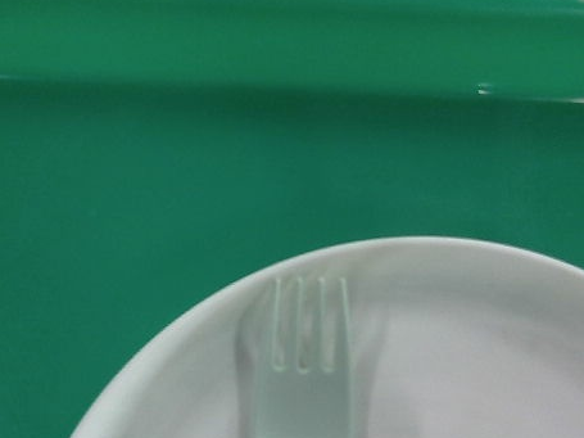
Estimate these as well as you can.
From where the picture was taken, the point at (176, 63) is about 0.152 m away.
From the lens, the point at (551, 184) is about 0.163 m away.
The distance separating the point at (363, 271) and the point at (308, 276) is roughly 0.014 m.
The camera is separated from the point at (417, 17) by 0.135 m.
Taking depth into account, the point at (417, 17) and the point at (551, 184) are 0.061 m apart.
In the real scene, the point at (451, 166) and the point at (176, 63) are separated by 0.077 m, point to point.
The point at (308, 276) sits 0.147 m from the camera.
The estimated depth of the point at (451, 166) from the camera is 0.161 m.
